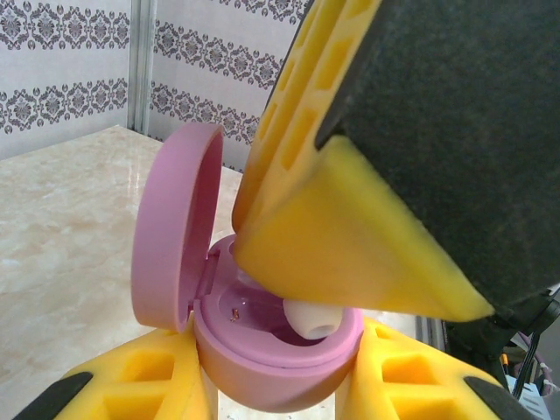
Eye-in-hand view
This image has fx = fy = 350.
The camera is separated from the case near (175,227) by 0.06 metres.
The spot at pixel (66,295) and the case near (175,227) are 0.40 metres apart.
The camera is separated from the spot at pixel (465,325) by 0.45 metres.
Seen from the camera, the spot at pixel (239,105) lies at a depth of 0.77 metres.
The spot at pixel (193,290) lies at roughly 0.08 metres from the camera.
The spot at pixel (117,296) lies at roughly 0.40 metres from the camera.
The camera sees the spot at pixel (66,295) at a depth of 0.38 metres.
